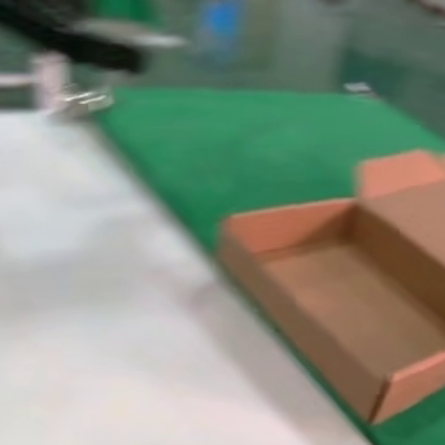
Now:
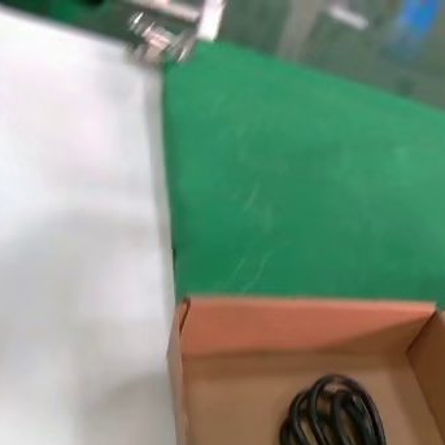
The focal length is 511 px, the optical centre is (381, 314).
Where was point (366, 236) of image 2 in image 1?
[291, 183]
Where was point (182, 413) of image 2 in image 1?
[247, 280]
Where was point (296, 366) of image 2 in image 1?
[289, 256]
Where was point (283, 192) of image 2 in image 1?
[226, 172]
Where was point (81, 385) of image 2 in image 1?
[180, 294]
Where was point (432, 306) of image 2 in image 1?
[351, 198]
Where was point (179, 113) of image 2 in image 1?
[130, 142]
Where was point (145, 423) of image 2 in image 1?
[225, 302]
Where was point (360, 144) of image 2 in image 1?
[256, 130]
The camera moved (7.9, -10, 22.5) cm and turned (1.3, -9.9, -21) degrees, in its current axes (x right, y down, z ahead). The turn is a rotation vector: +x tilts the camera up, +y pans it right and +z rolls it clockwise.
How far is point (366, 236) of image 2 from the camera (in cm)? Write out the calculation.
Match in image 1: (291, 183)
Lens distortion: small
With the camera's turn undone = (291, 183) rotated by (-1.3, 9.9, 21) degrees = (428, 189)
Shift in x = 428 - 366 = 62 px
Pixels from centre = 428 - 381 = 47 px
Depth = (focal length * move right - pixels from centre * move ahead) / shift = (511 * 7.9 - 47 * 22.5) / 62 = (4036.9 - 1057.5) / 62 = 2979.4 / 62 = 48.1 cm
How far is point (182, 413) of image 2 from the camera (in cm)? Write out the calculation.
Match in image 1: (247, 280)
Lens distortion: small
With the camera's turn undone = (247, 280) rotated by (-1.3, 9.9, 21) degrees = (355, 263)
Shift in x = 355 - 182 = 173 px
Pixels from centre = 355 - 381 = -26 px
Depth = (focal length * move right - pixels from centre * move ahead) / shift = (511 * 7.9 - (-26) * 22.5) / 173 = (4036.9 - (-585)) / 173 = 4621.9 / 173 = 26.7 cm
